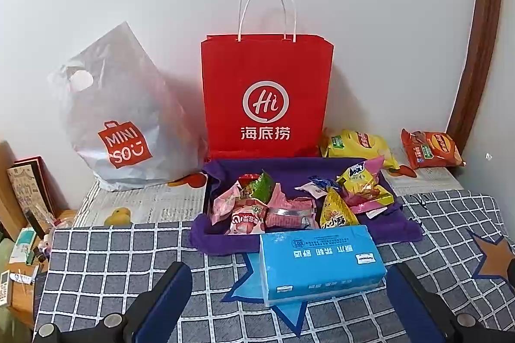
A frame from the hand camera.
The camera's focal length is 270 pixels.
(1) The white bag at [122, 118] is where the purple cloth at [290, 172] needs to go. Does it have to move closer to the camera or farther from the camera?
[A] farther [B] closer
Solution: B
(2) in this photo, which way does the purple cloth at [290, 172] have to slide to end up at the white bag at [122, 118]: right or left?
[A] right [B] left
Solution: B
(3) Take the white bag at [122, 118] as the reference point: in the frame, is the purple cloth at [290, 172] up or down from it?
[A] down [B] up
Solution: A
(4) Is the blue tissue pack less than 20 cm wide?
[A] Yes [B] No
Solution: A
